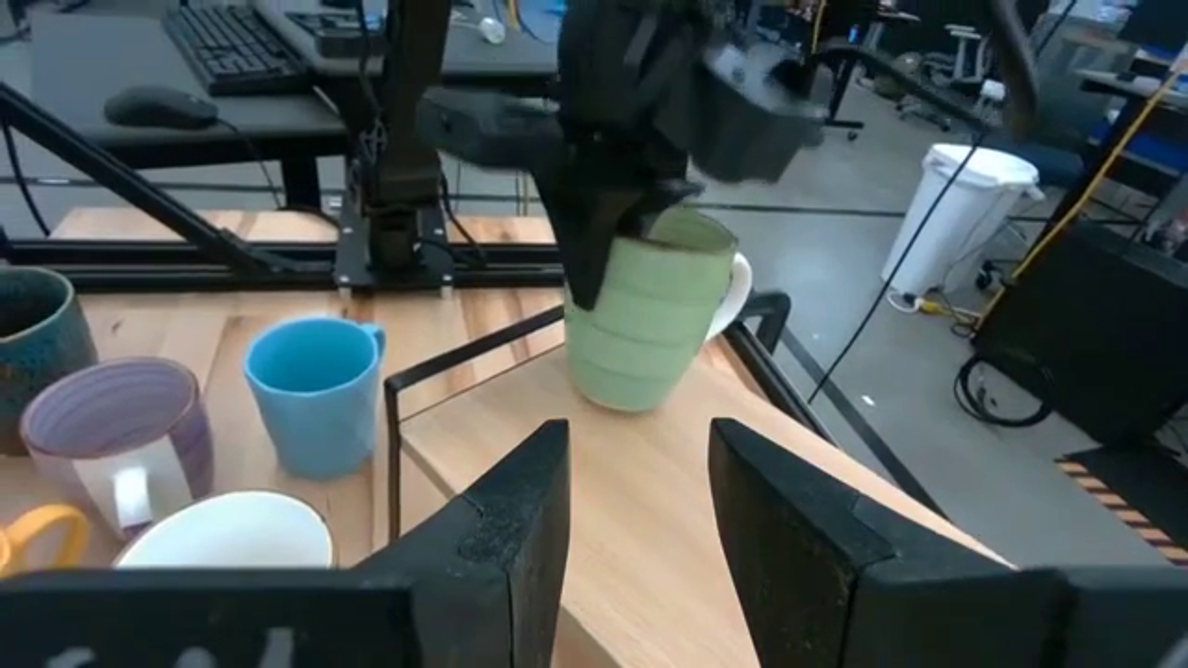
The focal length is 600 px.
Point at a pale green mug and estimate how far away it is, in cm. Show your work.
Location: (639, 325)
Edges: (583, 393), (701, 213)
Size in pixels = √((701 - 583)² + (393 - 213)²) = 215 px
Actual size ≈ 12.3 cm
Depth = focal length · actual size / size in pixels = 600 · 12.3 / 215 = 34.3 cm
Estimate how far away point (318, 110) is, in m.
0.90
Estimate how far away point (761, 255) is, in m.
2.87
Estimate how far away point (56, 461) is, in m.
0.33
